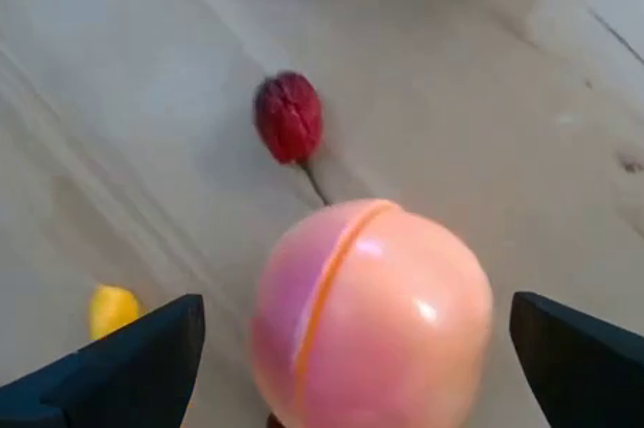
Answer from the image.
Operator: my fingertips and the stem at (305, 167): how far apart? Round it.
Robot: 4 cm
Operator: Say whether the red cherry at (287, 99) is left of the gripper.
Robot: yes
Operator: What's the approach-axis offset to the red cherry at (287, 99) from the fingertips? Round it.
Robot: 2 cm
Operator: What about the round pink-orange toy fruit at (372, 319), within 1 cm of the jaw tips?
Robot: no
